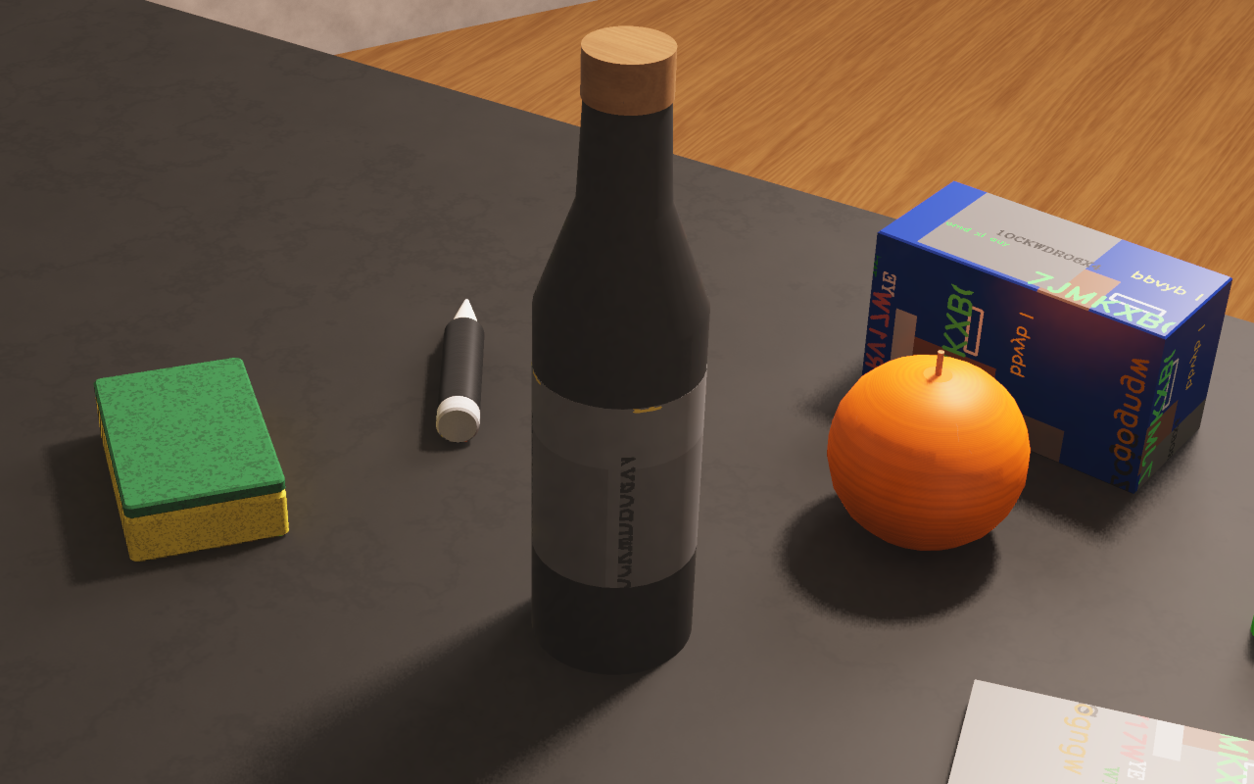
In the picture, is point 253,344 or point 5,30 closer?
point 253,344

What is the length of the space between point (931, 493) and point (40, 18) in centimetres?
70.9

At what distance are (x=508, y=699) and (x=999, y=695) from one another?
0.569 ft

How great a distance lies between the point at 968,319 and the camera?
0.84 m

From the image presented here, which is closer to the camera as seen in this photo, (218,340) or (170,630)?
(170,630)

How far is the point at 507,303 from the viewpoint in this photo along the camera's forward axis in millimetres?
941

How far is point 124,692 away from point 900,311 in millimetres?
362

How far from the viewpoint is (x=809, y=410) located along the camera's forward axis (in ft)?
2.86

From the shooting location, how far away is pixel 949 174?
3.04 m

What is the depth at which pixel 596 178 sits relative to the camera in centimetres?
63.3

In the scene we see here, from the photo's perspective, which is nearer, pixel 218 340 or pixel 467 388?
pixel 467 388

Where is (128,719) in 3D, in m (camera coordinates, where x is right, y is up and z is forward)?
(-0.173, -0.114, 0.696)

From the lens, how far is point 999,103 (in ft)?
10.72

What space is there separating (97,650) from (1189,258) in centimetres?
235.6

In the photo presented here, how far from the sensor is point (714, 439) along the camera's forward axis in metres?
0.85

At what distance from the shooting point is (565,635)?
28.30 inches

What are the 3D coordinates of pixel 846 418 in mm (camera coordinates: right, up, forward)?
(84, -10, 768)
